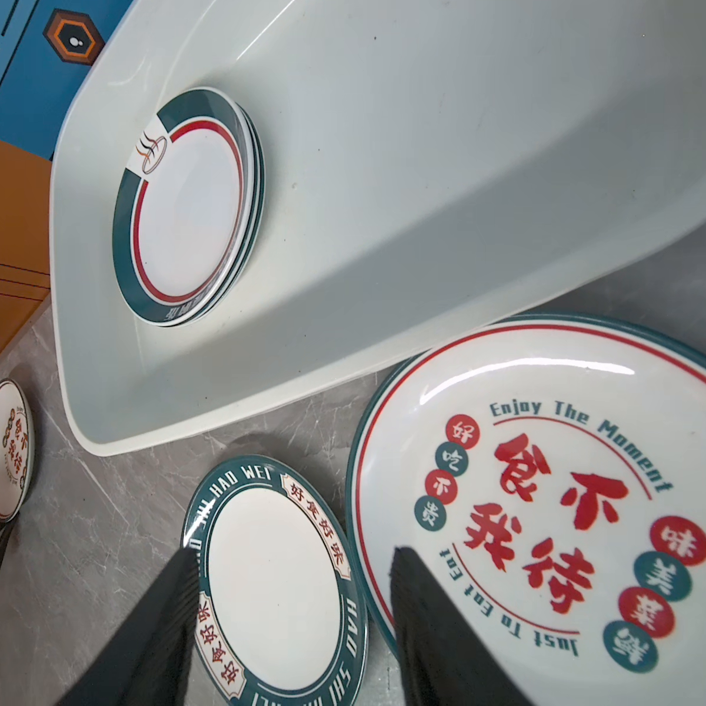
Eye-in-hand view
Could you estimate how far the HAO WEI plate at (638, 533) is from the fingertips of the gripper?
17.9cm

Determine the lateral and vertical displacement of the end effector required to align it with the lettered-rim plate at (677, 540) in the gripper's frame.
16.6cm right and 6.0cm down

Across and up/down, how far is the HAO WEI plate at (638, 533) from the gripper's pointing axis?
15.6cm right and 6.4cm down

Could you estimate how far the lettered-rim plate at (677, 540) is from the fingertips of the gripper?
18.4cm

